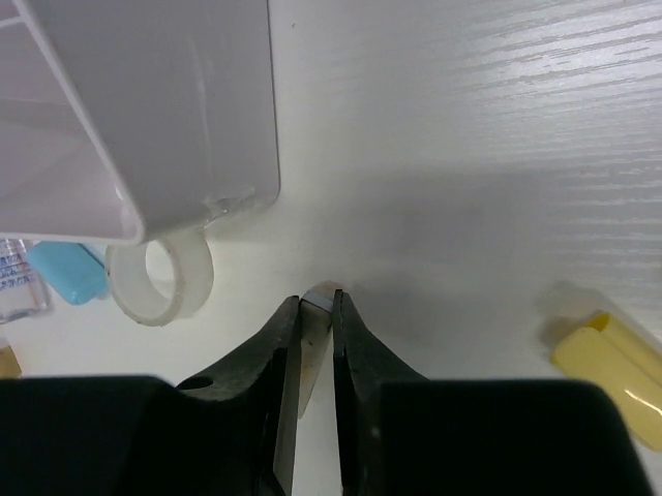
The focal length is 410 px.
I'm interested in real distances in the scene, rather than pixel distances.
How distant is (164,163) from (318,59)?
72 mm

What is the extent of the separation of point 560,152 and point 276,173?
0.099 metres

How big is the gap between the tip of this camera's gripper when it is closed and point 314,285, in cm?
2.0

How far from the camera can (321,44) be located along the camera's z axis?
0.145 metres

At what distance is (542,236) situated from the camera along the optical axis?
130mm

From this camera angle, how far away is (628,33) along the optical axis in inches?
4.32

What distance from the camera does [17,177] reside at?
0.158m

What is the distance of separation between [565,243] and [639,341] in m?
0.035

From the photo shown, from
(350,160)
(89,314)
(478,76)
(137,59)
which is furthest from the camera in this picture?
(89,314)

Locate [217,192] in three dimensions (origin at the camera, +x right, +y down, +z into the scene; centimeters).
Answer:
(-3.6, -1.8, 12.8)

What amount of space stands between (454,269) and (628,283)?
0.052 m

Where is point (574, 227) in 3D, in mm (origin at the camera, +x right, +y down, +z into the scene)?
(75, -7, 125)

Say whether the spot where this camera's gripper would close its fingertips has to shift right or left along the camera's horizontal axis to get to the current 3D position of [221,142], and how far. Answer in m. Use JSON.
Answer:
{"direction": "left", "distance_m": 0.030}

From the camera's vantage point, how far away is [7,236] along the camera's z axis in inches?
5.06

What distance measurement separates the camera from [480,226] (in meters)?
0.137

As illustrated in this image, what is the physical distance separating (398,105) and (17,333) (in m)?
0.291

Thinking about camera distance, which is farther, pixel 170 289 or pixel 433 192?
pixel 170 289

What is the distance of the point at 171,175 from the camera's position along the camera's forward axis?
0.109 m

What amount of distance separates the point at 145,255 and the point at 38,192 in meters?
0.055

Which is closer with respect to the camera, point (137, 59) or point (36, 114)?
point (137, 59)

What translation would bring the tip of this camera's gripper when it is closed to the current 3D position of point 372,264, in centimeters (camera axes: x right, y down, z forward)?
(2.0, -1.4, 0.7)

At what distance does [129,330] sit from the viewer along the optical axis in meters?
0.224

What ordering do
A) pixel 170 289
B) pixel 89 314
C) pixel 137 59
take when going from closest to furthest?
pixel 137 59 → pixel 170 289 → pixel 89 314

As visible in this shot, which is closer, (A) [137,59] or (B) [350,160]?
(A) [137,59]

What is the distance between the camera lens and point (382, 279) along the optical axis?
15.6 cm

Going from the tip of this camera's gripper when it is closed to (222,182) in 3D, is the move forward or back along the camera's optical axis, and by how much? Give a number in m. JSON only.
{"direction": "back", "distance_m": 0.019}

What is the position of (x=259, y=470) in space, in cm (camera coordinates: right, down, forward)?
(-1.2, 3.6, 6.7)
